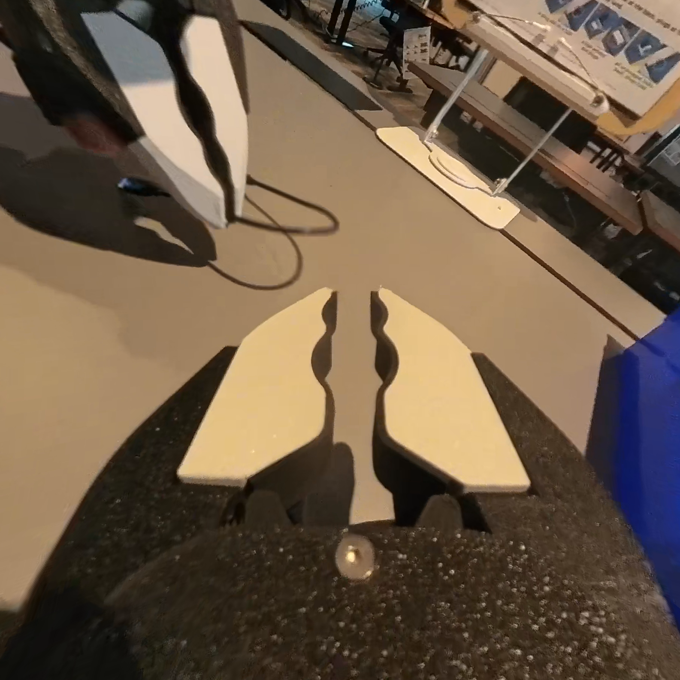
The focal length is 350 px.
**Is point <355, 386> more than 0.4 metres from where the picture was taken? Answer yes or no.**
No

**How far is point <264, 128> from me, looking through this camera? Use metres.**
It's about 0.345 metres away.

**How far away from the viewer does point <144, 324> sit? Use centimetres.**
17.8 centimetres or so.

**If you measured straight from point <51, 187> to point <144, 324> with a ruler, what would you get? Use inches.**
approx 4.3 inches

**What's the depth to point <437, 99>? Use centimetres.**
Maybe 152.5 centimetres.

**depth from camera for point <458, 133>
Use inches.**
Somewhere near 64.1 inches.

